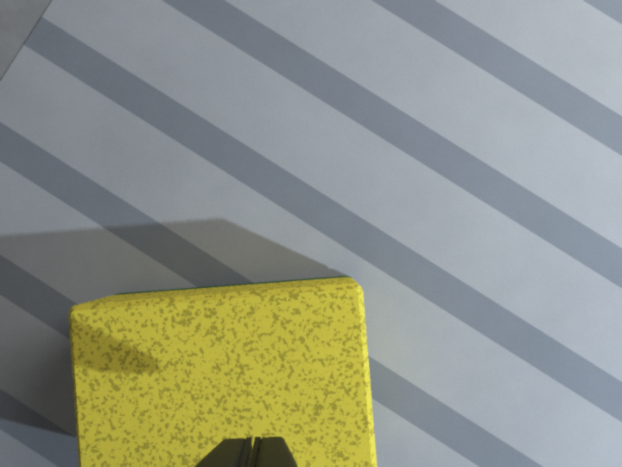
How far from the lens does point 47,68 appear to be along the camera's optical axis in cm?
21.3

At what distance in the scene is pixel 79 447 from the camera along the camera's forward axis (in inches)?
6.68

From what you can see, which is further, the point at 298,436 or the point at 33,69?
the point at 33,69

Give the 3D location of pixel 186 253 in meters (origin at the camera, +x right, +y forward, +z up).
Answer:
(-0.056, 0.211, -0.009)

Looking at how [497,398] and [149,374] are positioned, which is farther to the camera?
[497,398]

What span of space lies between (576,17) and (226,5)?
0.159 m

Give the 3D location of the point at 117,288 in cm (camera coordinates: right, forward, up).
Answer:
(-8.7, 21.1, -2.5)

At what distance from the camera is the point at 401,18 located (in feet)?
0.695

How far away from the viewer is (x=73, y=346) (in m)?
0.170

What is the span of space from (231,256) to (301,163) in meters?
0.053

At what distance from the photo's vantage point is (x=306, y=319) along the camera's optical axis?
17.0 cm

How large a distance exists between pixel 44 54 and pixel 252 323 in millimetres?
158

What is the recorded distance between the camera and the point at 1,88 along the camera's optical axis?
21.3cm

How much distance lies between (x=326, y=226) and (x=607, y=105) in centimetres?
13.8

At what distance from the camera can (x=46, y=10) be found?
0.213m

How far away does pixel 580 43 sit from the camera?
21.1cm
